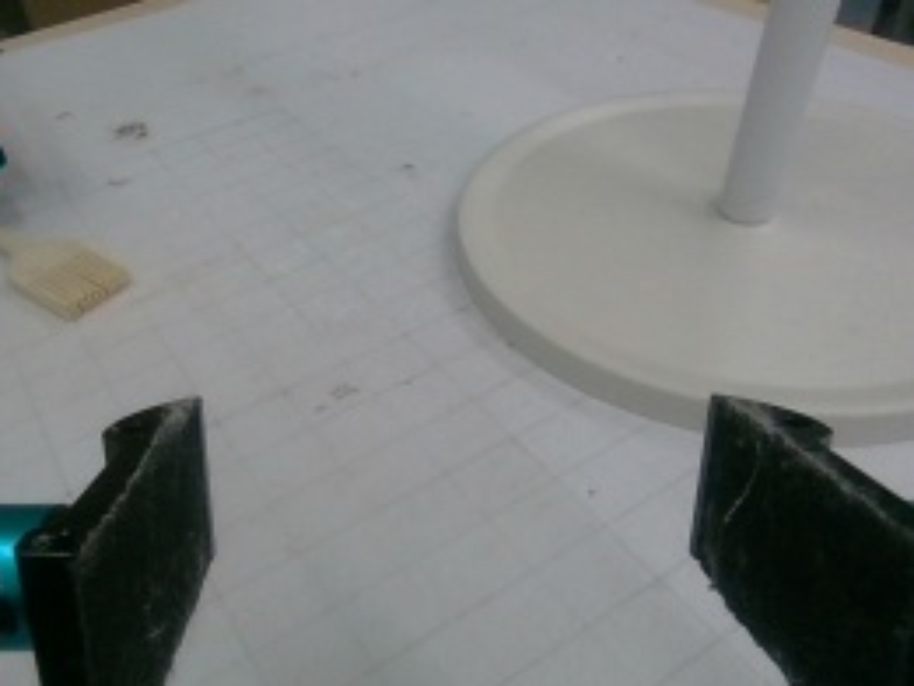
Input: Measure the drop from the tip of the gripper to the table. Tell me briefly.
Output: The fingertips are 0.084m off the table.
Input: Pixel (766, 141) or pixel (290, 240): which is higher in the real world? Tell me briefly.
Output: The one that's higher is pixel (766, 141).
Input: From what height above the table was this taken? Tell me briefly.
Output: The lens's height over the table is 0.170m.
